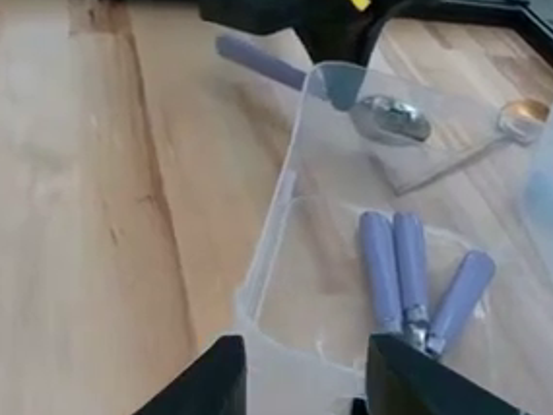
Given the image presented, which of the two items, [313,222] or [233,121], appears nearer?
[313,222]

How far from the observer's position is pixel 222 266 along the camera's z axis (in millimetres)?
318

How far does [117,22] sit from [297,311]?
29.4 centimetres

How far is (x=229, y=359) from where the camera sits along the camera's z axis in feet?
0.30

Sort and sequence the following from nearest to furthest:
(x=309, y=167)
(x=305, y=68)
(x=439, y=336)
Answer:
(x=439, y=336)
(x=309, y=167)
(x=305, y=68)

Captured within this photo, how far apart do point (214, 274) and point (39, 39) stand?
240 mm

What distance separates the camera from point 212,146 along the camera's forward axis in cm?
39.2

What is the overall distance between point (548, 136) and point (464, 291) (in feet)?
0.38

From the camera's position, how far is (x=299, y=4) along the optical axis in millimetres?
353

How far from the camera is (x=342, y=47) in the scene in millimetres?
385

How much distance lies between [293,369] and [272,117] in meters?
0.26

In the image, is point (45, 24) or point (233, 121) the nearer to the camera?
point (233, 121)

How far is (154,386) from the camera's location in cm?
25.7

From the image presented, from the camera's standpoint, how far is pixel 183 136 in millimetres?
394

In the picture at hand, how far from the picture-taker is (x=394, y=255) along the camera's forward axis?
0.34 m

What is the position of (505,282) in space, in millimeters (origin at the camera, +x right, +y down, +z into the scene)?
(129, 42, 356)

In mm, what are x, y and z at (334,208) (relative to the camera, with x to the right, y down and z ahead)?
(34, 1, 373)

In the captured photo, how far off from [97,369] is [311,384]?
0.349 feet

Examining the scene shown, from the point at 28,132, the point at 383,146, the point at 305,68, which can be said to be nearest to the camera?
the point at 28,132

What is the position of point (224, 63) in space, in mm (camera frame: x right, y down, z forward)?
(-39, -107, 475)

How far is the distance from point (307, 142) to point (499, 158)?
143mm

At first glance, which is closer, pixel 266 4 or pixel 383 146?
pixel 266 4

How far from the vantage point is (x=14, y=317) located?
26.7 cm
